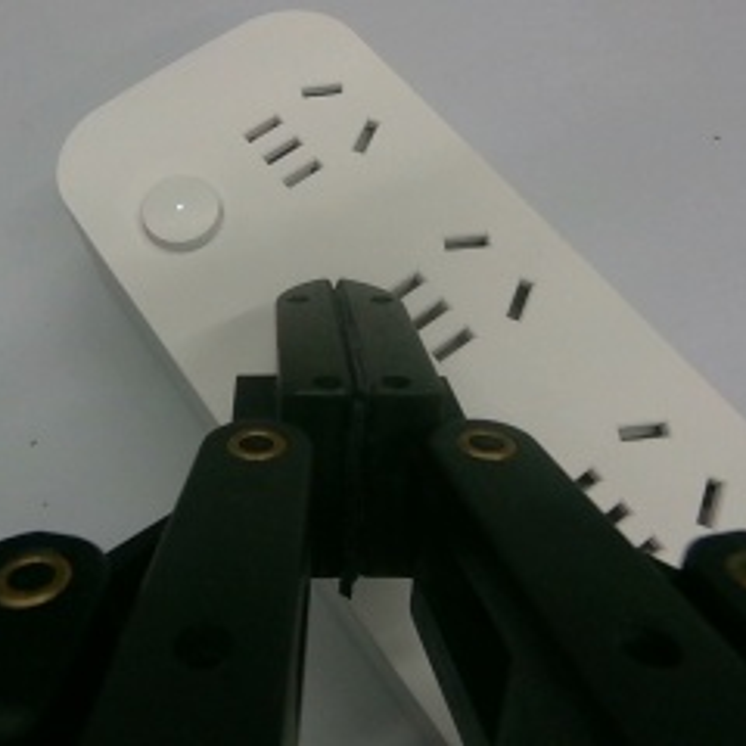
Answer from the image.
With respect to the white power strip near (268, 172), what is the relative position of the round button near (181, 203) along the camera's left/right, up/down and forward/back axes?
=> Left by 16 millimeters / down by 7 millimeters / back by 3 millimeters.
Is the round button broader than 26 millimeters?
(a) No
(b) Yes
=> a
